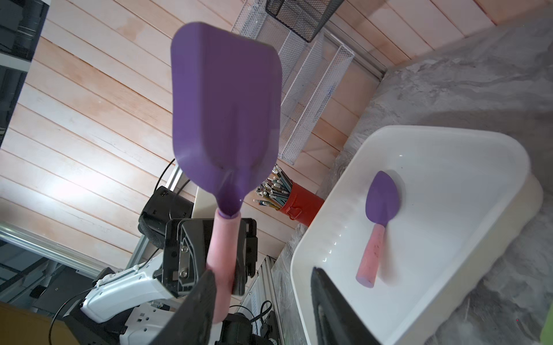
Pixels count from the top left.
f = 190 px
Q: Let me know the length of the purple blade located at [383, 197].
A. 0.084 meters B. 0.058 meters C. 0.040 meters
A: A
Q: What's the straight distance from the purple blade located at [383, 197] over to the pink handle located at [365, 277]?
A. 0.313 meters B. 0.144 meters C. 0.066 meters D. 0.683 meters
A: B
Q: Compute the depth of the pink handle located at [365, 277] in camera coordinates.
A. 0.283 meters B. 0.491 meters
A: A
